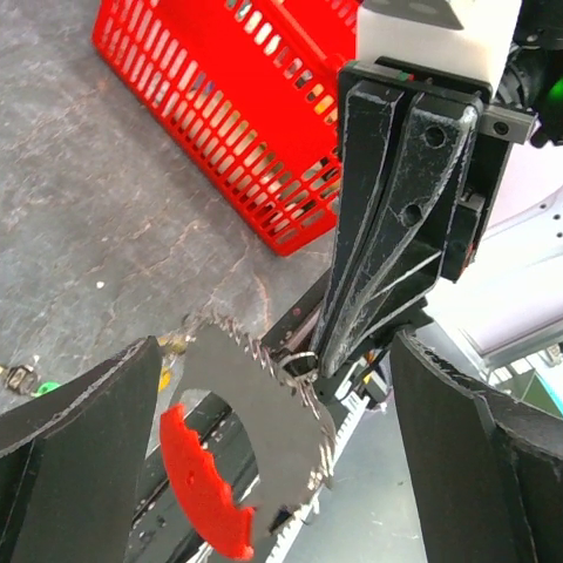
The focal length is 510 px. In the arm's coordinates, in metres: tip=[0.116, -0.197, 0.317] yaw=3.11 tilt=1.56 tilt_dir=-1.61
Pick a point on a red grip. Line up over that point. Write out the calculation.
Red grip: at (219, 521)
Going straight down, the gripper lands at: (6, 539)
Error right in the image ≈ 0.047 m
Error up in the image ≈ -0.021 m (measured in the arm's xy plane; from this camera angle, the point appears above the landing spot)
Image right, in the arm's axes = (cos(yaw), sin(yaw)) = (cos(3.11), sin(3.11)) = (-1.000, 0.032)
Image up, in the arm's axes = (-sin(yaw), cos(yaw)) = (-0.032, -1.000)
Move = error right · image right + error up · image up = 0.047 · (-1.000, 0.032) + (-0.021) · (-0.032, -1.000) = (-0.046, 0.023) m
Target = tip + move = (0.116, -0.197) + (-0.046, 0.023) = (0.070, -0.174) m
Length of the move = √((-0.046)² + 0.023²) = 0.051 m
Lined up already (within 0.02 m)? 0.051 ≥ 0.02, so no
